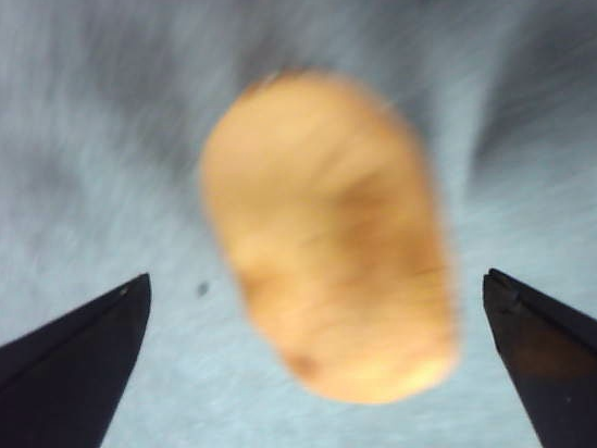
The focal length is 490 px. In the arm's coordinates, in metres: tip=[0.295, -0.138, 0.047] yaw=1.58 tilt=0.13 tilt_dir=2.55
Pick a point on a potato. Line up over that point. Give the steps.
Potato: pixel (319, 197)
Spot straight below the gripper: (319, 287)
Offset right in the image ≈ -0.002 m
Offset up in the image ≈ 0.030 m
Image right, in the arm's axes = (cos(yaw), sin(yaw)) = (cos(1.58), sin(1.58)) = (-0.009, 1.000)
Image up, in the arm's axes = (-sin(yaw), cos(yaw)) = (-1.000, -0.009)
Move = offset right × image right + offset up × image up = -0.002 × (-0.009, 1.000) + 0.030 × (-1.000, -0.009) = (-0.030, -0.002) m
Goal = tip + move = (0.295, -0.138) + (-0.030, -0.002) = (0.265, -0.140) m
Distance to move = √((-0.030)² + (-0.002)²) = 0.030 m
Lined up already (within 0.02 m)? 0.030 ≥ 0.02, so no
